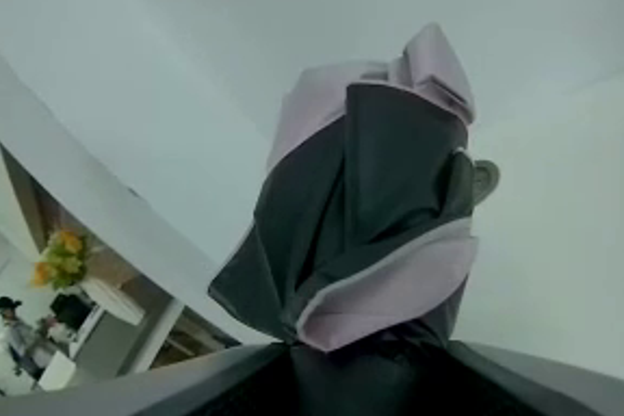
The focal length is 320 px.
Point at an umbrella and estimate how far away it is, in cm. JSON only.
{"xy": [362, 204], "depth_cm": 9.9}
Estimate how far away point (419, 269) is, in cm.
9.8
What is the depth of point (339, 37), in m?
0.328
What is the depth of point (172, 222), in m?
0.353
